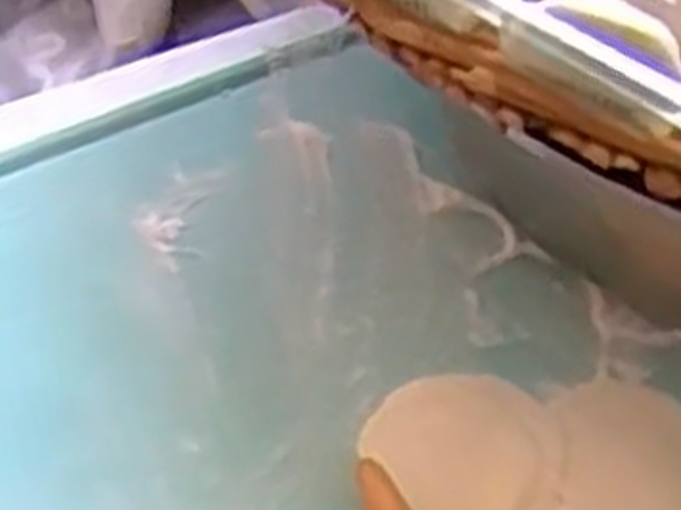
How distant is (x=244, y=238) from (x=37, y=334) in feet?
0.282

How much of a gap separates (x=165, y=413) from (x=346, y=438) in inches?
2.38

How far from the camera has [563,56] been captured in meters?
0.392

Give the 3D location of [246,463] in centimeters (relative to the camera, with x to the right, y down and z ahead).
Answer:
(-3.1, 6.8, 45.1)

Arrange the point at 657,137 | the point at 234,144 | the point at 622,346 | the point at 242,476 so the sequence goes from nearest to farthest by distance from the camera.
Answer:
the point at 657,137 < the point at 242,476 < the point at 622,346 < the point at 234,144

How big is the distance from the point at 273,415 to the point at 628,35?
0.172 m

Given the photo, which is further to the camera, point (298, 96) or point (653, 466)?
point (298, 96)

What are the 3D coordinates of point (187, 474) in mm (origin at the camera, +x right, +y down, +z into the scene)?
(-49, 71, 445)

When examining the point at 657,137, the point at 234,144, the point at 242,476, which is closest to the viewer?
the point at 657,137

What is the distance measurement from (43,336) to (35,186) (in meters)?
0.072

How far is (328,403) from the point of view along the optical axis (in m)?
0.467

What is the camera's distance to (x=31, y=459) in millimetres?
444

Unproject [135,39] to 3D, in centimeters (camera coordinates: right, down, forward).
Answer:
(-10.1, -10.7, 68.1)

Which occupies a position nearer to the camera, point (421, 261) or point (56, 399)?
point (56, 399)

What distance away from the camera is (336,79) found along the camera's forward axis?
0.577 meters

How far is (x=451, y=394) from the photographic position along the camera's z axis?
472 millimetres

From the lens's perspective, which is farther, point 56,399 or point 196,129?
point 196,129

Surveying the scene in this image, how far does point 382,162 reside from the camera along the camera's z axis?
0.551 meters

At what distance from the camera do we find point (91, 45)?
68.6cm

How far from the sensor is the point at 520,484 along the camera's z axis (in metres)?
0.445

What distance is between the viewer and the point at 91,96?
1.836ft

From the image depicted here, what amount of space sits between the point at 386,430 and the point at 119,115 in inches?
7.01

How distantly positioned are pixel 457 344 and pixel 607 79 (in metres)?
0.132
